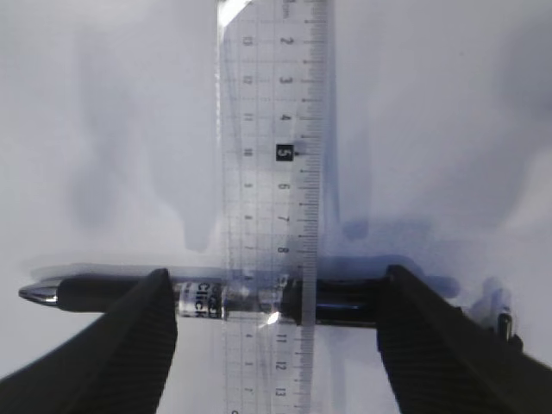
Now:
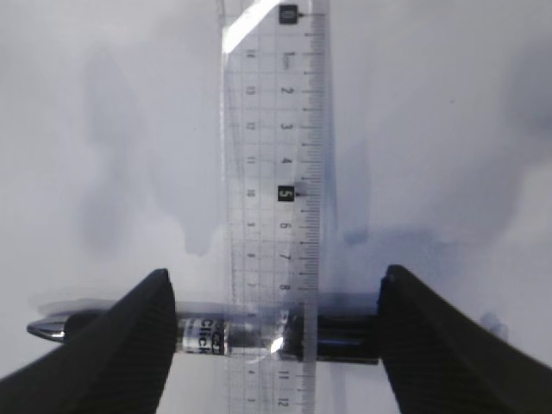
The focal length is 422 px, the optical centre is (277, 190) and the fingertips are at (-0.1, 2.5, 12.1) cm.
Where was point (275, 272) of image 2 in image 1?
[273, 235]
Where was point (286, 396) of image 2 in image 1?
[284, 359]
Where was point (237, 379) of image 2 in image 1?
[234, 343]
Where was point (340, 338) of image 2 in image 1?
[339, 302]
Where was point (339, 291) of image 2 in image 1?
[339, 255]
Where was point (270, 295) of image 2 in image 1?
[268, 258]
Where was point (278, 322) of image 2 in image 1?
[276, 285]
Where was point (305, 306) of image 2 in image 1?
[304, 269]
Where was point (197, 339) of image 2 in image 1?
[193, 303]
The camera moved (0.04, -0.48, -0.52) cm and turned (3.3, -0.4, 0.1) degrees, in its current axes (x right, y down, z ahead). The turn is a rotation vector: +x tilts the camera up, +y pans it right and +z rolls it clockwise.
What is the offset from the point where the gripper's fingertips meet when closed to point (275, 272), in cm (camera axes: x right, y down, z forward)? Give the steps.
In image 1: (273, 235)
Lens distortion: small
With the camera's turn undone = (273, 235) rotated by (-3.3, 0.4, -0.1) degrees = (276, 260)
Disparity in y = 260 − 272 = -12 px
Pixels from centre = 260 − 190 = 70 px
Depth = (focal length × move down − pixels from centre × move ahead) ÷ disparity = (422 × (-0.48) − 70 × (-0.52)) ÷ (-12) = (-202.56 − (-36.4)) ÷ (-12) = -166.16 ÷ (-12) = 13.8 cm
Right of the camera = (x − centre x) × depth ÷ focal length = (275 − 277) × 13.8 ÷ 422 = -0.1 cm
Down from the camera = (y − centre y) × depth ÷ focal length = (272 − 190) × 13.8 ÷ 422 = 2.7 cm
Offset = (right, down, depth) − fingertips = (-0.1, 2.7, 13.8) − (-0.1, 2.5, 12.1) = (0.0, 0.2, 1.7) cm
Would closing now pinch that exact spot? no
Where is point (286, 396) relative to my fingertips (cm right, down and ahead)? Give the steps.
In image 1: (284, 359)
Lens distortion: small
With the camera's turn undone = (284, 359) rotated by (-3.3, 0.4, -0.1) degrees = (287, 388)
Disparity in y = 388 − 396 = -8 px, too small to triangulate
Depth ≈ 14.2 cm
Right of the camera = (x − centre x) × depth ÷ focal length = (286 − 277) × 14.2 ÷ 422 = 0.3 cm
Down from the camera = (y − centre y) × depth ÷ focal length = (396 − 190) × 14.2 ÷ 422 = 6.9 cm
Offset = (right, down, depth) − fingertips = (0.3, 6.9, 14.2) − (-0.1, 2.5, 12.1) = (0.4, 4.4, 2.1) cm
Would closing now pinch that exact spot? no
